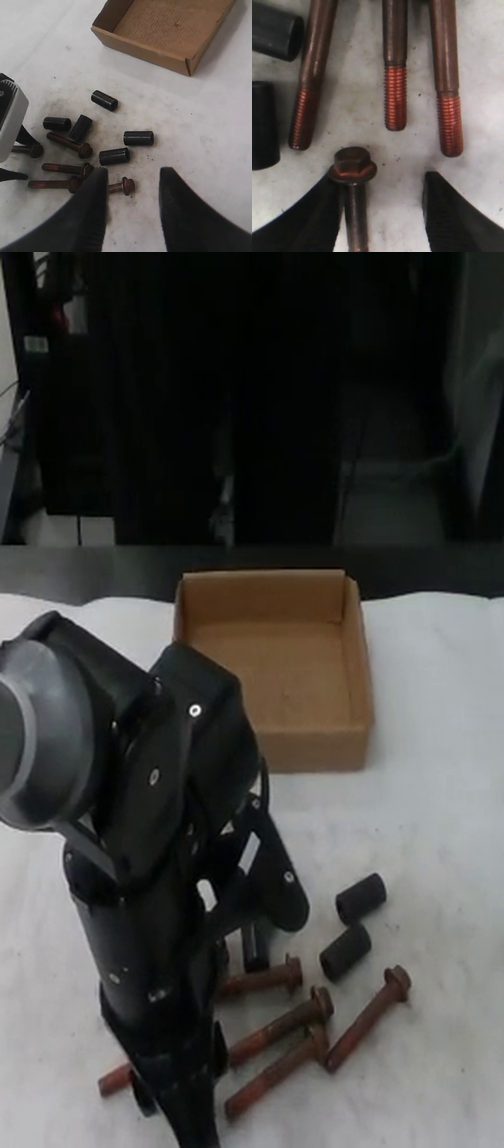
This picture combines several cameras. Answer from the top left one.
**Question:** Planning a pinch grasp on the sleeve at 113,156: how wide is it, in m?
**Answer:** 0.016 meters

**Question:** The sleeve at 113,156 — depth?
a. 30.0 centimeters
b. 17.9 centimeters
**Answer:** a

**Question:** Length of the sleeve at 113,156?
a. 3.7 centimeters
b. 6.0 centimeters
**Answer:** a

